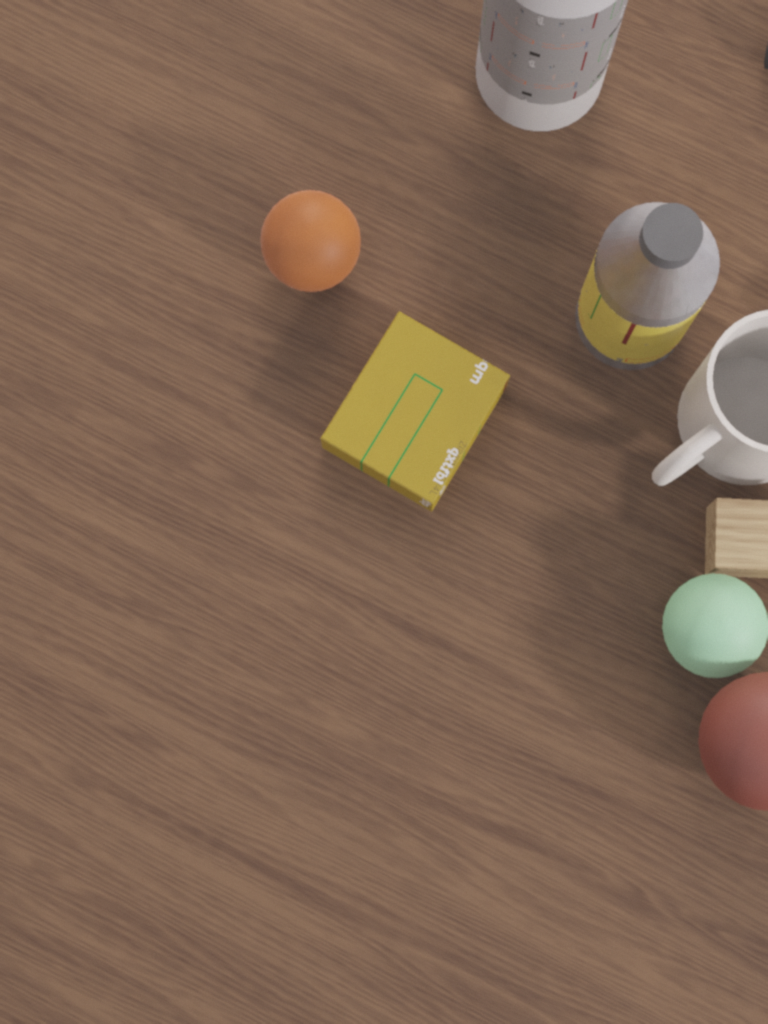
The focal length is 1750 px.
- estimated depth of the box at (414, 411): 98cm.
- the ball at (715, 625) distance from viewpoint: 93cm.
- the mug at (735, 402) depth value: 100cm.
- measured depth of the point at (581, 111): 102cm.
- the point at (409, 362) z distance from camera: 98cm.
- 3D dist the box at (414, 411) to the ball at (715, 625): 20cm.
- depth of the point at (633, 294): 90cm.
